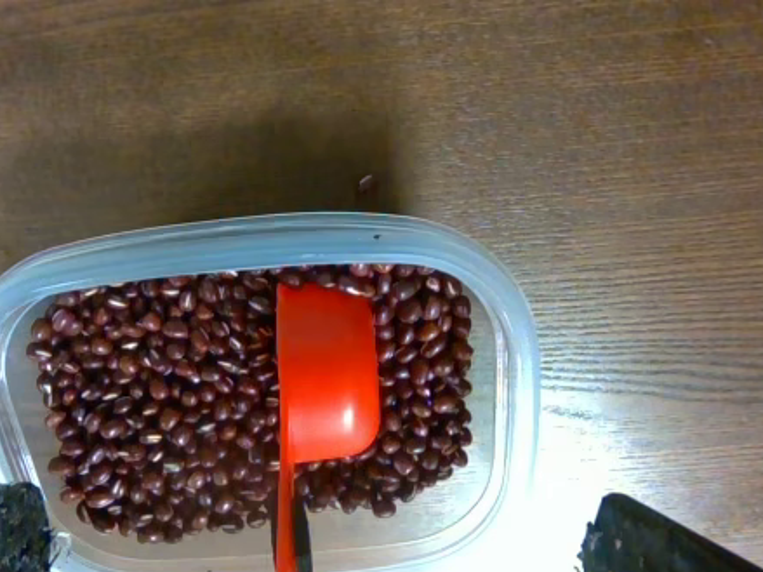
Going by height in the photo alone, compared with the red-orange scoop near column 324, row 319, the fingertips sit lower.
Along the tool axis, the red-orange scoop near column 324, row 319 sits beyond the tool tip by 3.0in.
